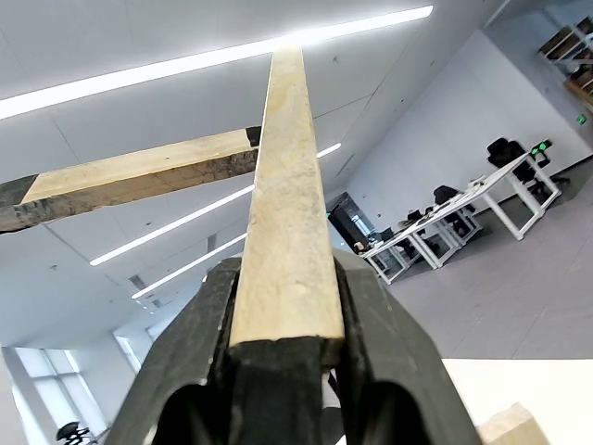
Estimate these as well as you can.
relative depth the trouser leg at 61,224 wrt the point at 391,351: trouser leg not visible
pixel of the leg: 287,184
